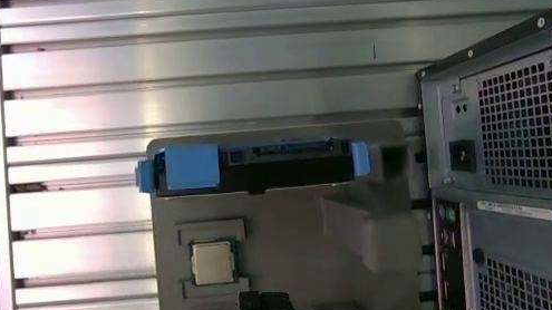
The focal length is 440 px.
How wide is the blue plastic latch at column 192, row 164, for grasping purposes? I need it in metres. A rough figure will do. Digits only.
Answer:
0.03
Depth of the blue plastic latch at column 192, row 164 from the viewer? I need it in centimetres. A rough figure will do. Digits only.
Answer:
22
